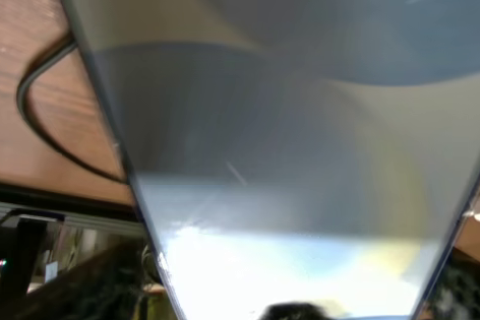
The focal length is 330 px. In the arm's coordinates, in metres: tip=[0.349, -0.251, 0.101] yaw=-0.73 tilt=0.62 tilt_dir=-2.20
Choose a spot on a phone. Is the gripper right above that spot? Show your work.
Phone: at (306, 78)
Where the gripper would land: (271, 1)
Gap right in the image ≈ 0.005 m
Gap up in the image ≈ 0.053 m (measured in the arm's xy plane; from this camera angle, the point appears below the landing spot)
Image right, in the arm's axes = (cos(yaw), sin(yaw)) = (cos(-0.73), sin(-0.73)) = (0.745, -0.667)
Image up, in the arm's axes = (-sin(yaw), cos(yaw)) = (0.667, 0.745)
Move = gap right × image right + gap up × image up = 0.005 × (0.745, -0.667) + 0.053 × (0.667, 0.745) = (0.039, 0.036) m
New position = tip + move = (0.349, -0.251) + (0.039, 0.036) = (0.388, -0.215) m
Distance to move = √(0.039² + 0.036²) = 0.053 m
Lined up (within 0.02 m)? 0.053 ≥ 0.02, so no
